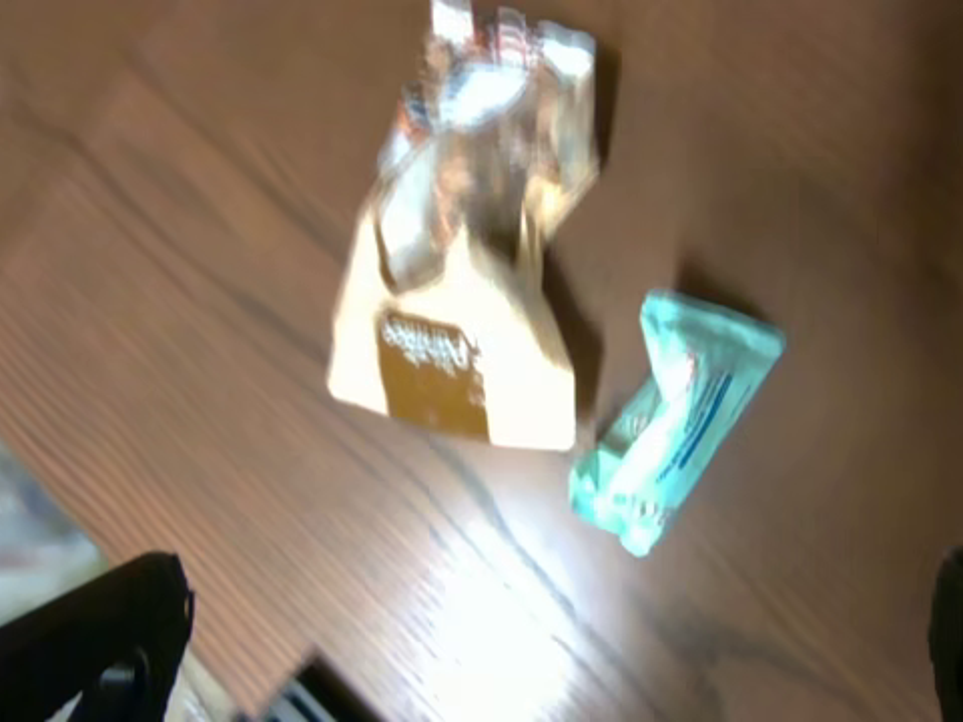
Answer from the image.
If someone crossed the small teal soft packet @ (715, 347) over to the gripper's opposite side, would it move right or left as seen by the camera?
left
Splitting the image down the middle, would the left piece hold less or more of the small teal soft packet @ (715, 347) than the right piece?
less
